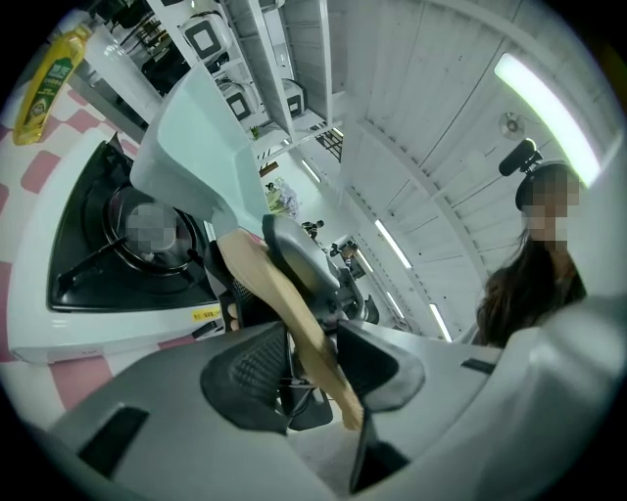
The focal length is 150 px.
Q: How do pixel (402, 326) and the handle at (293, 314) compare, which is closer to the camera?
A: handle at (293, 314)
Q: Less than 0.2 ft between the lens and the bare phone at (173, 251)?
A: Bare phone not found
